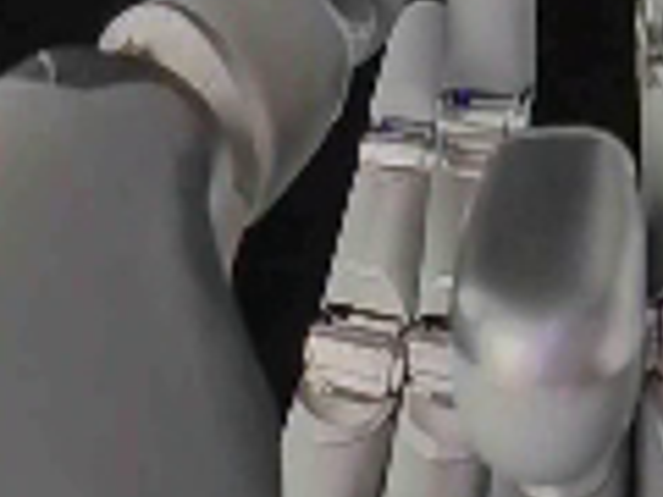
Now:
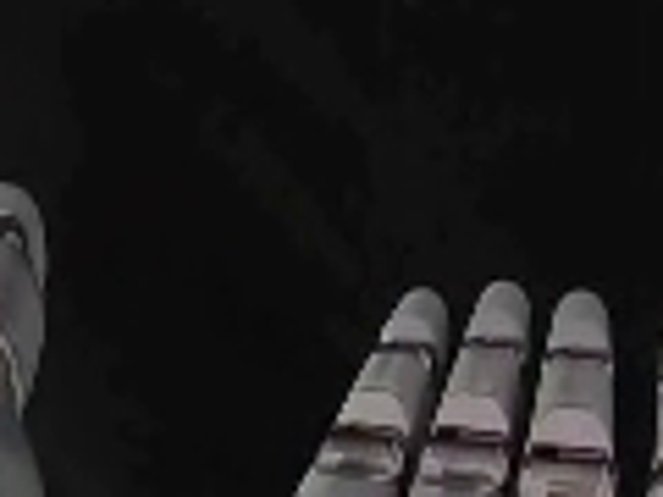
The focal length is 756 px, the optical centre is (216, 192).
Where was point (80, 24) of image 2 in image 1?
out of view
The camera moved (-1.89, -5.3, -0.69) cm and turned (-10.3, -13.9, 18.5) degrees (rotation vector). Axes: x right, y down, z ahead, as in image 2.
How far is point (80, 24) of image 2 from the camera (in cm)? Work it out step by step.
In image 1: out of view, so can't triangulate
Depth by eye: about 72.0 cm
